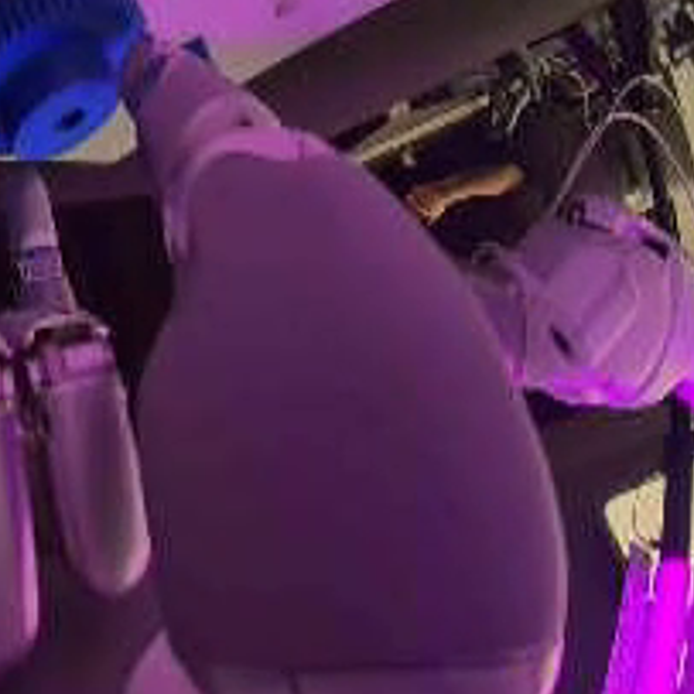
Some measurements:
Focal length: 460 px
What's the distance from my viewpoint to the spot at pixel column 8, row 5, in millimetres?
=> Approx. 73 mm.
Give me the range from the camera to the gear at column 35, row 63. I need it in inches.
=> Approx. 3.3 in.
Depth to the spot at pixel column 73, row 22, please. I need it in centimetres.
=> Approx. 8.4 cm.
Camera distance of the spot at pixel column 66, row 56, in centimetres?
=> Approx. 8.7 cm.
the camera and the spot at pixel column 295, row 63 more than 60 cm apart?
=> No.
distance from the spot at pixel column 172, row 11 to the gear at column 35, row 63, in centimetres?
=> Approx. 5.9 cm.
